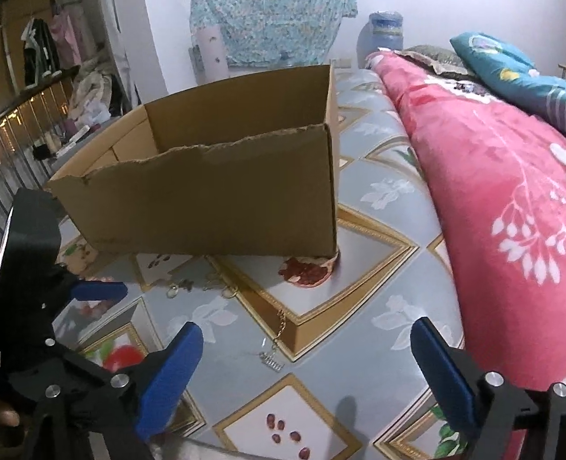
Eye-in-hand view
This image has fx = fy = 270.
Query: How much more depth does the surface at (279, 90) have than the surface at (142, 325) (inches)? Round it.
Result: Roughly 5in
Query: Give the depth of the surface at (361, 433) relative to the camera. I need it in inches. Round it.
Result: Roughly 5in
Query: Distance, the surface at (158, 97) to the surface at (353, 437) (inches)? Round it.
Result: Roughly 87in
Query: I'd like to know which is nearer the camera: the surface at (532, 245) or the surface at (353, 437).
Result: The surface at (353, 437)
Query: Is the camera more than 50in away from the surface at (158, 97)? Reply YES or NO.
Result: YES
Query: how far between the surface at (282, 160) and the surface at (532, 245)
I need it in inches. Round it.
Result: Roughly 8in
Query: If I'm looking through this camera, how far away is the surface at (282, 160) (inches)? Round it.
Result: Roughly 7in
